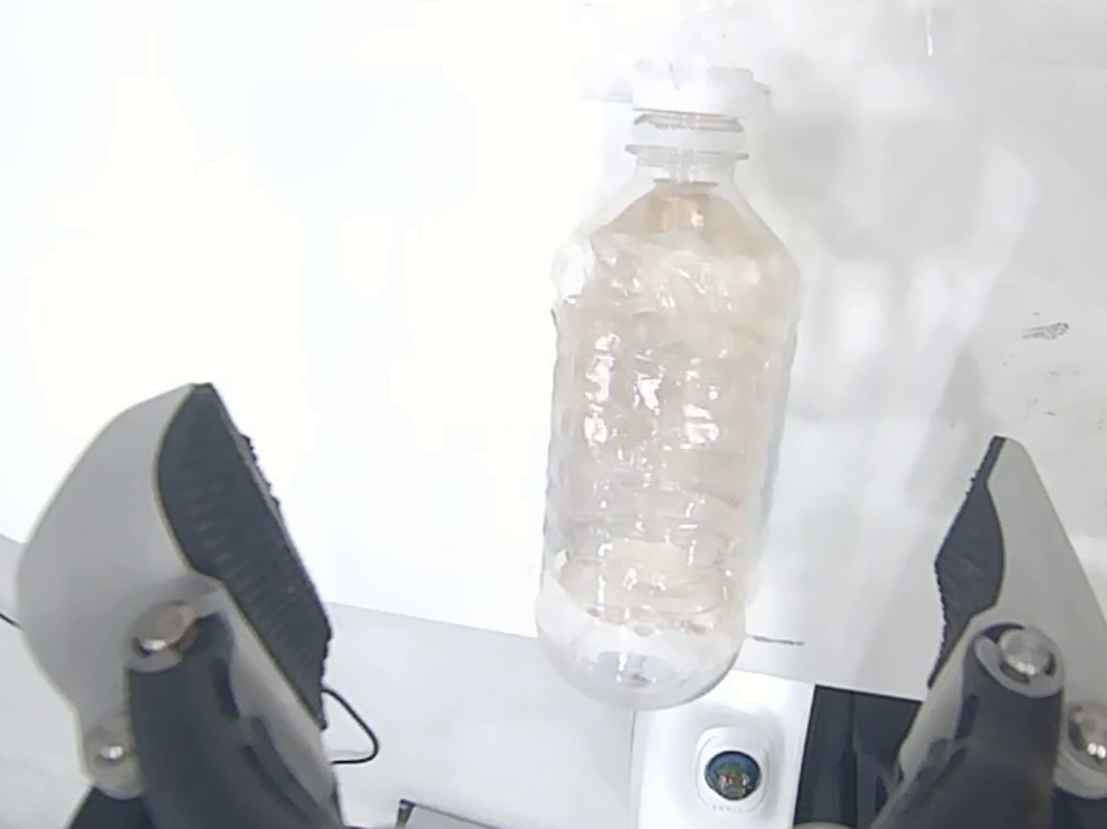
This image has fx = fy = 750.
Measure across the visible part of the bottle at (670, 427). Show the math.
True size ≈ 17.5 cm
Edges: (656, 706), (688, 72)
Apparent size = √((688 − 656)² + (706 − 72)²) = 635 px
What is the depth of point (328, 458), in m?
0.282
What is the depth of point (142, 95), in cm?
24.0
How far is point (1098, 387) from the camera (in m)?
0.229
